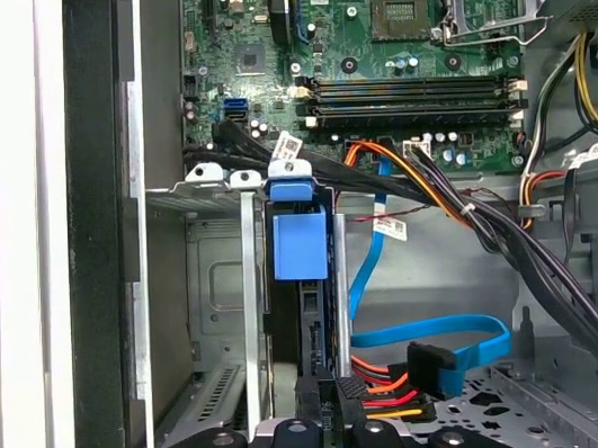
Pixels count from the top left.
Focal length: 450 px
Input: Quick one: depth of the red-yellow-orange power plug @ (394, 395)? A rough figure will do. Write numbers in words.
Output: Eighteen centimetres.
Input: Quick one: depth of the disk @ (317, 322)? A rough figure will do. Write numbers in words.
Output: Eighteen centimetres.
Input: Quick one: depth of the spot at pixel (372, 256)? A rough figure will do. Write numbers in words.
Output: Twenty-seven centimetres.
